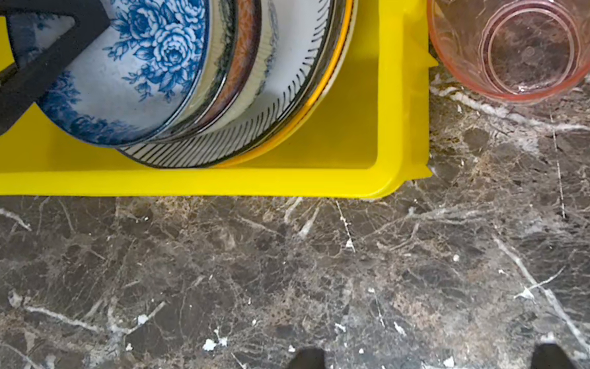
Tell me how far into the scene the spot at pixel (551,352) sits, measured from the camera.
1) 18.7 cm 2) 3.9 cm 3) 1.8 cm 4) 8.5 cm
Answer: 4
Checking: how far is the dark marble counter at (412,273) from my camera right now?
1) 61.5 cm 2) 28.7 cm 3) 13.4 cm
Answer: 2
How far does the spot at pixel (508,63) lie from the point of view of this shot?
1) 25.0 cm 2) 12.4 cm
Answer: 1
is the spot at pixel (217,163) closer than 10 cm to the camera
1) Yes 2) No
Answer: 2
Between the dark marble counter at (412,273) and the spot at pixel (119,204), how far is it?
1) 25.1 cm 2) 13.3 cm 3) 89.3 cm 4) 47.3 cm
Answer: 1
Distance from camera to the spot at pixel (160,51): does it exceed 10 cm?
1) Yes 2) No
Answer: 1
